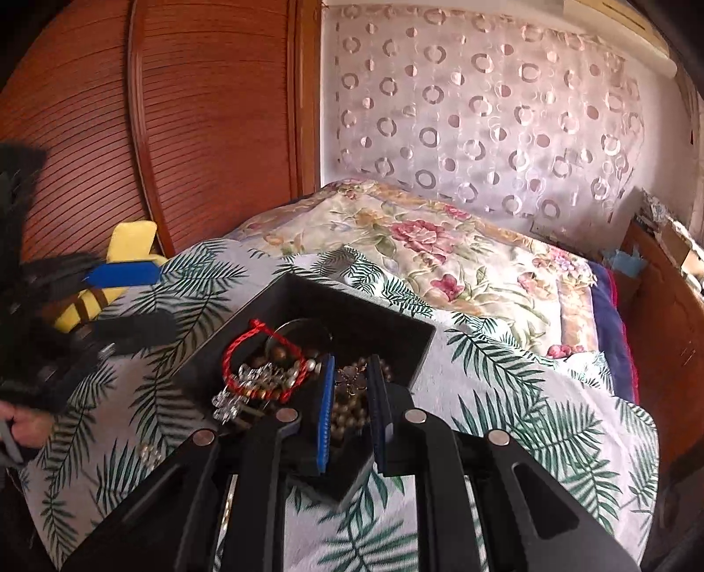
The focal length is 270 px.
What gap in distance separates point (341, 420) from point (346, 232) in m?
0.866

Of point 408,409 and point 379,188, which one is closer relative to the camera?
point 408,409

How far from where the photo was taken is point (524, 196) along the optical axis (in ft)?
4.894

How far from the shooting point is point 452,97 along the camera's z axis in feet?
4.411

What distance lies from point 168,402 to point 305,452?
7.36 inches

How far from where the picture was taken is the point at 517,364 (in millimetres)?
214

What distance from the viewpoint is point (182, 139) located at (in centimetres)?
65.1

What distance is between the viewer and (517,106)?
1.156 metres

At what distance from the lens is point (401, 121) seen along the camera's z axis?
1.631 metres

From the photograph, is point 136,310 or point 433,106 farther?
point 433,106

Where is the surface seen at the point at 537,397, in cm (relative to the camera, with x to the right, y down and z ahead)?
(16.5, 8.9, 18.6)

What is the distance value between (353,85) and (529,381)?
218.2cm

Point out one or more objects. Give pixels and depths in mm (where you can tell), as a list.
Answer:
- black jewelry box [308,299]: 223 mm
- small flower pendant [352,381]: 190 mm
- cloth [505,379]: 205 mm
- wooden wardrobe [154,132]: 545 mm
- red cord bracelet [259,365]
- yellow plush toy [132,241]: 446 mm

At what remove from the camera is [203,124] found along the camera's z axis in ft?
2.265

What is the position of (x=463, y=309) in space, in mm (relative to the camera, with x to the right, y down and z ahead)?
(300, 35, 680)

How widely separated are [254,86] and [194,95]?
0.276 m

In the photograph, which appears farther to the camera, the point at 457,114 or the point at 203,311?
the point at 457,114

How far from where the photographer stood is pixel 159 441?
15.3 cm
